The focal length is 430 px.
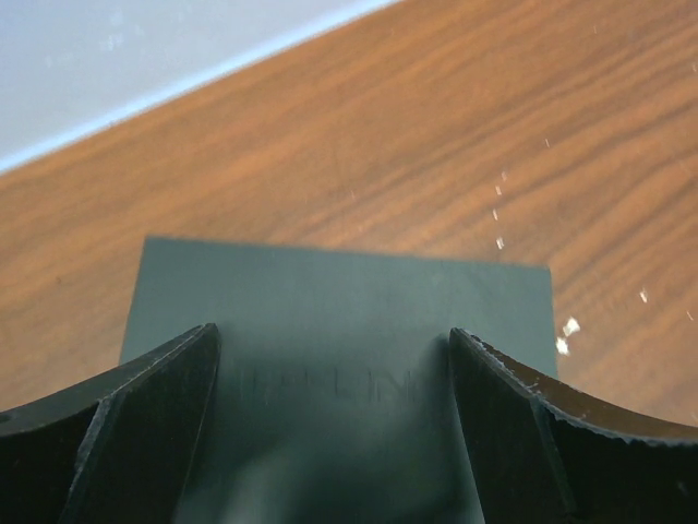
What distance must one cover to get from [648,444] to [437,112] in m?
0.19

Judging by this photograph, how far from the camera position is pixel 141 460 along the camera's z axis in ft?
0.31

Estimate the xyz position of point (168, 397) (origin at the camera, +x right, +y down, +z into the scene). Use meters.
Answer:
(-0.048, 0.034, 0.108)

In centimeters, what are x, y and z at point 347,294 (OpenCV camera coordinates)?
(-0.3, 1.1, 15.9)

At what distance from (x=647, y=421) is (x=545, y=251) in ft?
0.44

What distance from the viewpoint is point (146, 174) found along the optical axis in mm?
195

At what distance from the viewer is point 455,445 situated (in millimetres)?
147

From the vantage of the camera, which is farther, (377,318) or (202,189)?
(202,189)

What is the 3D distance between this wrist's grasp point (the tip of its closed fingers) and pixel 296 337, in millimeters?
15

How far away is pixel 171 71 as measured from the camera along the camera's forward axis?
19.9 cm

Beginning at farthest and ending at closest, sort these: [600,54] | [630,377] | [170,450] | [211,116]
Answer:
[600,54] > [211,116] > [630,377] > [170,450]

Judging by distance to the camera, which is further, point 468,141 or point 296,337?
point 468,141

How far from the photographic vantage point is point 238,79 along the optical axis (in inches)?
8.35

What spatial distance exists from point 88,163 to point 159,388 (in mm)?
143

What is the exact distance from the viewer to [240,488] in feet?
0.46

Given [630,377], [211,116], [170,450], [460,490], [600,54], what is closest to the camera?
[170,450]

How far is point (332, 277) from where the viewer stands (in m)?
0.16

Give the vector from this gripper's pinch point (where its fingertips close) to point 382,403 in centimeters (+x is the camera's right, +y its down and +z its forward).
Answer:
(1.7, 2.4, 0.1)

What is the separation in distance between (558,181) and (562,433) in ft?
0.54

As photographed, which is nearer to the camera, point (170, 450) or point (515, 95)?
point (170, 450)

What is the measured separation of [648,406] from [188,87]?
25.6 cm

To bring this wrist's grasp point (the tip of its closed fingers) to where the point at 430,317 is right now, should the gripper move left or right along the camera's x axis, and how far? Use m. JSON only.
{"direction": "right", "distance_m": 0.036}

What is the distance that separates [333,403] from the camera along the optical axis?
14.8 centimetres

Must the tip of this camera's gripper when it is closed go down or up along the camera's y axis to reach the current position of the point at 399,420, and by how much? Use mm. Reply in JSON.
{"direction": "down", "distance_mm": 30}

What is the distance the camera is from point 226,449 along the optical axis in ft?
0.47

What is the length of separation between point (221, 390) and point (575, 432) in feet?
0.38

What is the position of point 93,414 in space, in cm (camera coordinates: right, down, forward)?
(-4.8, 2.7, 7.6)
